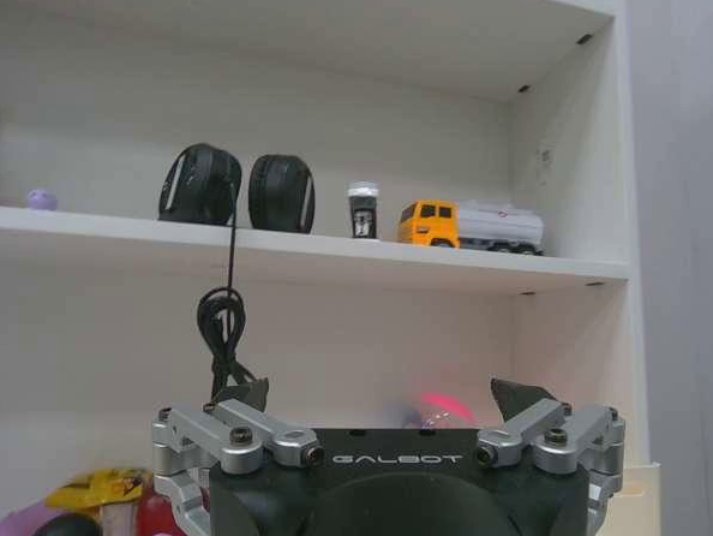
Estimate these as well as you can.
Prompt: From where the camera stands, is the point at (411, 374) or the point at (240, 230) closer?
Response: The point at (240, 230)

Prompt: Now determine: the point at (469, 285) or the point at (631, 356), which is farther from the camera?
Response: The point at (469, 285)

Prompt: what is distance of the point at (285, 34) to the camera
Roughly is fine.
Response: 26 inches

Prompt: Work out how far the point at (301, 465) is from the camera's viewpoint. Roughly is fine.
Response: 5 inches

